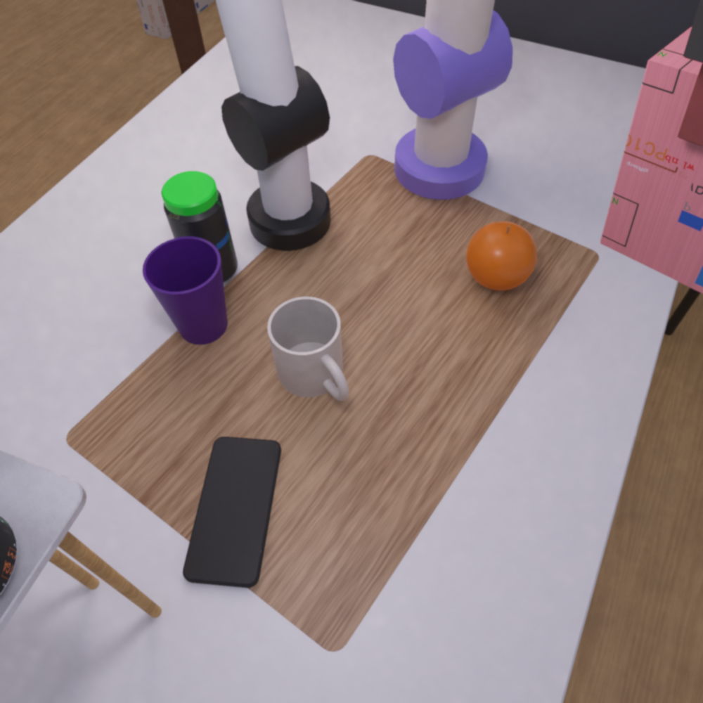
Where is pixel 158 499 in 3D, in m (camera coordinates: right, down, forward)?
(-0.186, 0.142, 0.593)

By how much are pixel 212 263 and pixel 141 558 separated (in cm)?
30.3

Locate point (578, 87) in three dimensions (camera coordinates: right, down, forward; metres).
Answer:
(0.355, -0.413, 0.964)

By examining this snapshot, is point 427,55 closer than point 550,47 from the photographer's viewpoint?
Yes

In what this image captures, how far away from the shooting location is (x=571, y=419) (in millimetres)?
633

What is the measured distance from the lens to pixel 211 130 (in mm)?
920

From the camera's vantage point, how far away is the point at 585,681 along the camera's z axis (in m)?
1.22

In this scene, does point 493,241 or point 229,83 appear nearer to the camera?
point 493,241

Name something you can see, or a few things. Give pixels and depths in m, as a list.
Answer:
- mug (307,334): 0.678 m
- phone (233,513): 0.575 m

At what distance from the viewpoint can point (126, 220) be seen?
2.670ft

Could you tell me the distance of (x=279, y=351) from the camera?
599mm

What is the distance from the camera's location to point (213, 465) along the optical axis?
1.977 feet

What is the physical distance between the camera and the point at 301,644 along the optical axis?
51.8cm

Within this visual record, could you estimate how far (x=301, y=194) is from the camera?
2.410 feet

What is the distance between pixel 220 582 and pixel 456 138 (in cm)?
58.0

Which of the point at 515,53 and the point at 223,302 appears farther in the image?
the point at 515,53

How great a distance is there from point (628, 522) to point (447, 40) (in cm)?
114.9

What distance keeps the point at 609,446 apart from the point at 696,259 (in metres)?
0.31
